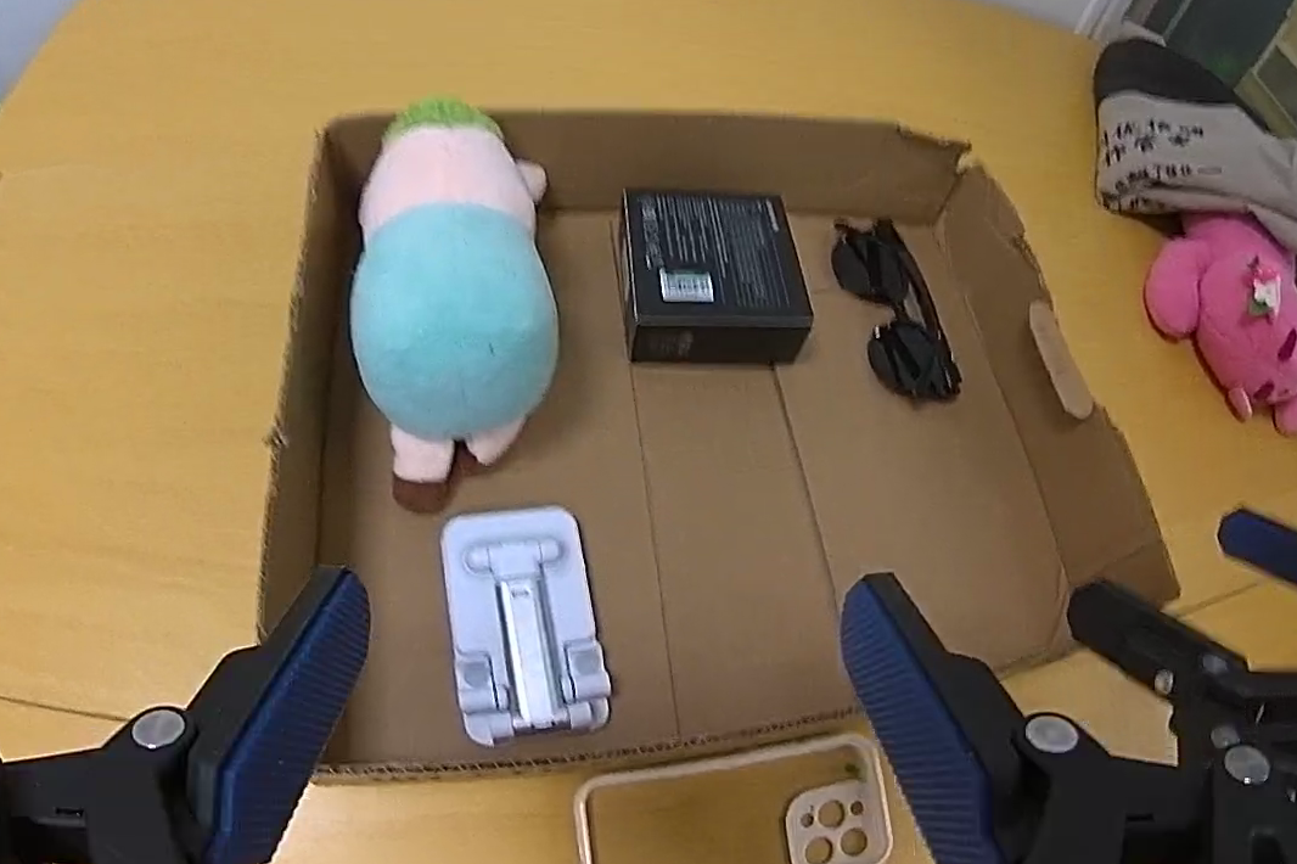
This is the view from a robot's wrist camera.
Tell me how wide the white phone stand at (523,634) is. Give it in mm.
66 millimetres.
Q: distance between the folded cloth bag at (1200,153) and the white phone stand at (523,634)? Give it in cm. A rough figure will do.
72 centimetres.
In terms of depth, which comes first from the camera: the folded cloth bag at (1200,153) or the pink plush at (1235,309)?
The pink plush.
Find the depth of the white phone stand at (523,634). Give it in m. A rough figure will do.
0.31 metres.
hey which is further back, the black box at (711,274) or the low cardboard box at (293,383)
The black box.
